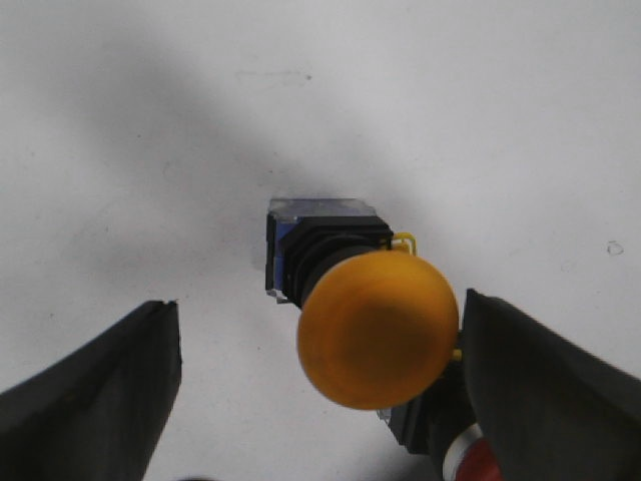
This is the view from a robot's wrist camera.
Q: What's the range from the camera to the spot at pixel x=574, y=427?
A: 2.9 inches
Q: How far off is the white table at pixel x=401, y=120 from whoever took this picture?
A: 7.0 inches
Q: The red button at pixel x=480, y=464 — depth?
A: 5.1 inches
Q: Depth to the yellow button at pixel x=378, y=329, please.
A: 4.2 inches
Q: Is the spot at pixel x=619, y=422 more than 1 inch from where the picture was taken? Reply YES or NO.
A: YES
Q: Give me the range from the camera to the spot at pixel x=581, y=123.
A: 7.7 inches
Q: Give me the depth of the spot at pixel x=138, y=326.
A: 3.8 inches
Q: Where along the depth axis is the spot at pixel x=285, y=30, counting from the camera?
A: 6.3 inches
